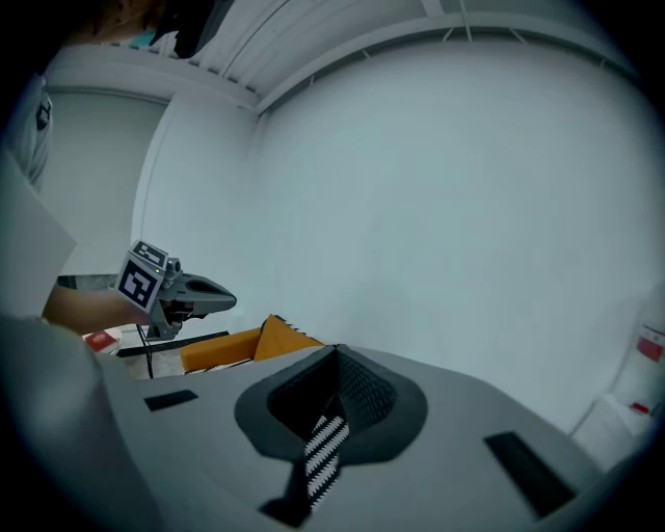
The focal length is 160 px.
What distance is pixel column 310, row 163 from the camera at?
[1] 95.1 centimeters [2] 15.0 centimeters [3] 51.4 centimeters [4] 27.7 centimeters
[1]

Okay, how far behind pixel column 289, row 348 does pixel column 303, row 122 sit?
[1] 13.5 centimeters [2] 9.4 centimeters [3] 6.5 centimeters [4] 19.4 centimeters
[4]

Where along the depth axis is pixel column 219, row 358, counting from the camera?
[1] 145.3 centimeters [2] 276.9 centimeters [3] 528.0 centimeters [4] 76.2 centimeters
[4]

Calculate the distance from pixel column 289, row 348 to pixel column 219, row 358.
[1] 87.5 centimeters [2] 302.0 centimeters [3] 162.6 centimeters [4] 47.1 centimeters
[4]

